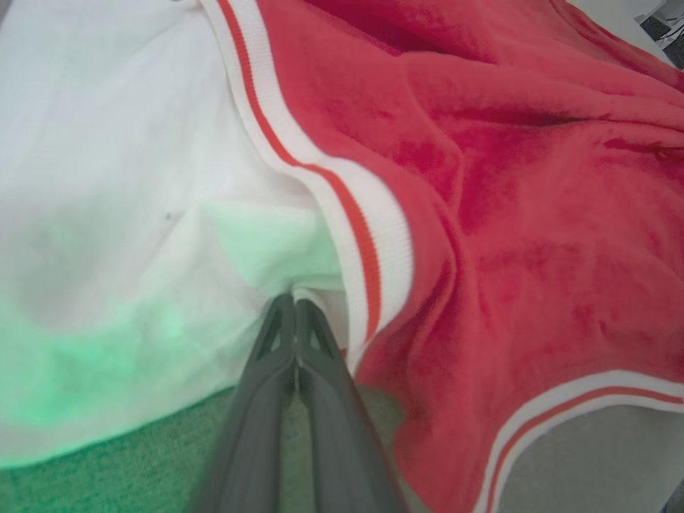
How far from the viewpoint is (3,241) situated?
8.1cm

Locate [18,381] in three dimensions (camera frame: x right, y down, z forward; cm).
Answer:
(-8.4, 3.2, 7.7)

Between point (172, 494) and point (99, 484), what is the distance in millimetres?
18

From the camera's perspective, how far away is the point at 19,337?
81 mm

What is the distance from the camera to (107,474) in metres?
0.075

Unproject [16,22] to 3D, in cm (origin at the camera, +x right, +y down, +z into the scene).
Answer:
(-10.1, -7.4, 9.5)

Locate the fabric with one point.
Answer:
(283, 249)

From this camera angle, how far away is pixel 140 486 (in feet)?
0.256

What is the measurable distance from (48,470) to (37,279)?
0.164 feet

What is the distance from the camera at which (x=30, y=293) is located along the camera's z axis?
8.5 centimetres

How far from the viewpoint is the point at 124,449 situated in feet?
0.257

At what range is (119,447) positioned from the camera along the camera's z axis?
0.078 m

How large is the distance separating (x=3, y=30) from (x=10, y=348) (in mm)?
98

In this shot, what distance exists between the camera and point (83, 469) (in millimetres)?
75
